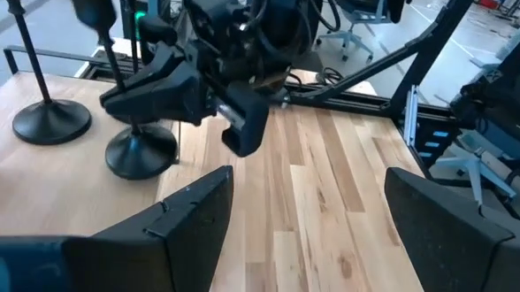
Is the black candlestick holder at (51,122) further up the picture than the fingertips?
Yes.
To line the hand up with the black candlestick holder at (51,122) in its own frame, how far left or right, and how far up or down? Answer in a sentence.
Shift 25.7 centimetres left and 3.4 centimetres down.
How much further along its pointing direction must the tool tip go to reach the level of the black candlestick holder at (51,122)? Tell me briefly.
Something like 18.9 centimetres.
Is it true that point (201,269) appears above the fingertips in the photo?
No.
